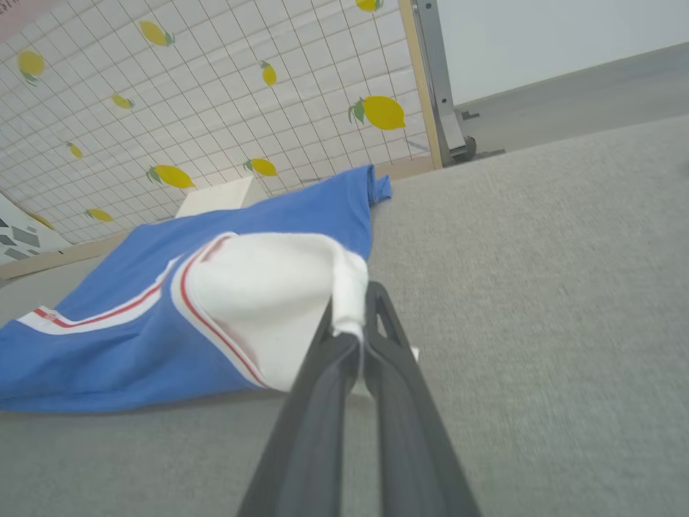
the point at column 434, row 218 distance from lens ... 12 inches.
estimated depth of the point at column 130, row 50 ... 28 inches.
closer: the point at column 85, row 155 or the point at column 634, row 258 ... The point at column 634, row 258.
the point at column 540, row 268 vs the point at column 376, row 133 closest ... The point at column 540, row 268.
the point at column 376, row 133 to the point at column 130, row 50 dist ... 21 inches.
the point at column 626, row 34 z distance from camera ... 30 inches.
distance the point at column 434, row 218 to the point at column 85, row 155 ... 40 inches.
